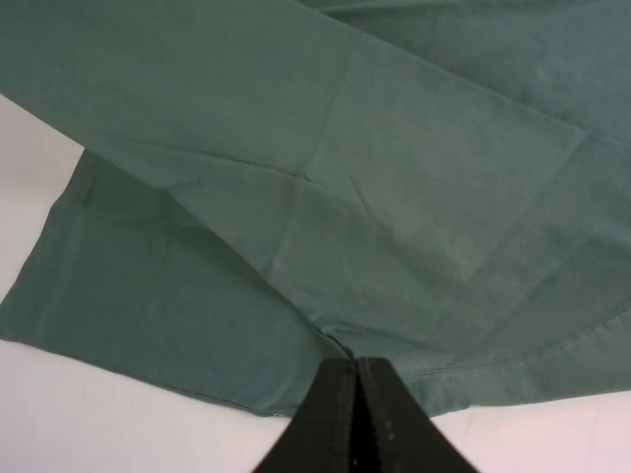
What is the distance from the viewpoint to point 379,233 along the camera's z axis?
0.391 meters

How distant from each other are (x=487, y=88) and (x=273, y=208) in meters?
0.170

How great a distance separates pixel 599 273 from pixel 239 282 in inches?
9.39

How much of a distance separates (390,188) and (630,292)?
0.514 ft

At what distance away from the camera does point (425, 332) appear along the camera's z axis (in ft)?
1.179

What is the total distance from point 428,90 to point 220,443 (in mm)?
273

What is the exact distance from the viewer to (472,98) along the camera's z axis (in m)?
0.410

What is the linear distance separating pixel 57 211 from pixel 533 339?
0.431 m

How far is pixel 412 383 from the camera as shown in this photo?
0.348 metres

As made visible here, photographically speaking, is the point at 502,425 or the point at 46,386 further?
the point at 46,386

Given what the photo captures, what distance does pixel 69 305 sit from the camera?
1.622 feet

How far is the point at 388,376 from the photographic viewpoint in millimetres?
102

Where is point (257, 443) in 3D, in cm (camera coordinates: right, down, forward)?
(-3.6, 12.9, 37.2)

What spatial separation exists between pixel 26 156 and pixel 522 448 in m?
0.544

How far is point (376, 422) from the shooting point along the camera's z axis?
0.088 meters

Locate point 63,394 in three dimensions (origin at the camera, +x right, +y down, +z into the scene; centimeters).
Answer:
(-18.8, 11.8, 45.3)

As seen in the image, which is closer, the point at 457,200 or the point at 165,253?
the point at 457,200

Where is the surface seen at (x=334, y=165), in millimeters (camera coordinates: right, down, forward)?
(13, -49, 406)

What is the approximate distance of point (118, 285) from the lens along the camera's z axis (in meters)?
0.482

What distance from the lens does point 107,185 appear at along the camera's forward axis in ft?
1.791

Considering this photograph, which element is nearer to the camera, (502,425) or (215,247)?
(502,425)
